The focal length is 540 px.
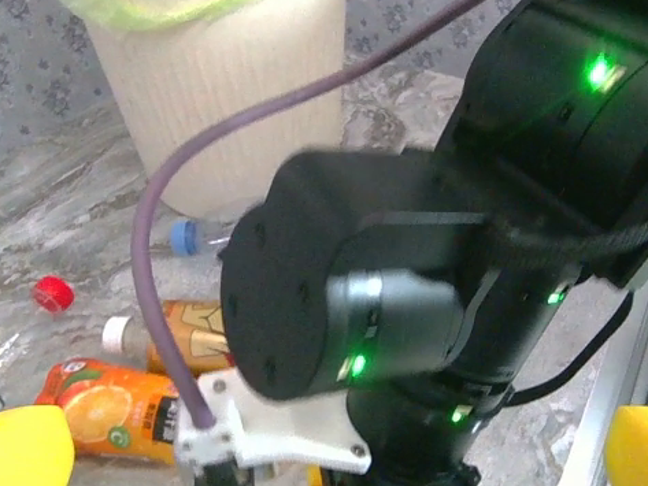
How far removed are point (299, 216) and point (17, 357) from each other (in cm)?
41.4

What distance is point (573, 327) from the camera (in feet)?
1.47

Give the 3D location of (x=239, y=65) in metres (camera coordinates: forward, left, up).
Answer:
(0.430, 0.068, 0.143)

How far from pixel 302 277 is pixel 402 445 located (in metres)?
0.11

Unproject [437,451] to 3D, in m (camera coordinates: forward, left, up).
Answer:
(0.212, -0.045, -0.082)

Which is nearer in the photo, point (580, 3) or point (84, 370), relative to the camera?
point (580, 3)

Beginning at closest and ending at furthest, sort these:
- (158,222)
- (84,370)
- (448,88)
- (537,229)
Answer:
1. (537,229)
2. (84,370)
3. (158,222)
4. (448,88)

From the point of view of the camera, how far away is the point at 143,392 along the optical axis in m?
0.36

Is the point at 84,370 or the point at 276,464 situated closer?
the point at 276,464

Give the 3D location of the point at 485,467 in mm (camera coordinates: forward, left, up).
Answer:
(370, -111, -155)

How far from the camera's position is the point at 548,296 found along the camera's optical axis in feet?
0.59

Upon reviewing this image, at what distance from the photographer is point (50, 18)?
0.66 metres

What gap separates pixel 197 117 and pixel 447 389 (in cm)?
34.6

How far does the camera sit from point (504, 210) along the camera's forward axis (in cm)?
15.8

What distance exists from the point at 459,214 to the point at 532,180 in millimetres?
44

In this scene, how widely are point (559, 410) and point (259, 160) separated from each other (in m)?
0.33

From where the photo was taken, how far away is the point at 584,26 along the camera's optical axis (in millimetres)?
157

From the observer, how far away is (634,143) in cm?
13.9

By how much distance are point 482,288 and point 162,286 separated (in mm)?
394

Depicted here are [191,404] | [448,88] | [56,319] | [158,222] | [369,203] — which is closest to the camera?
[369,203]

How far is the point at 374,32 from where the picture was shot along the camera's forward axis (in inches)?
35.27

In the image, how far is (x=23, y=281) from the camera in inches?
20.22

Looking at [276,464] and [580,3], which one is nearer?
[580,3]
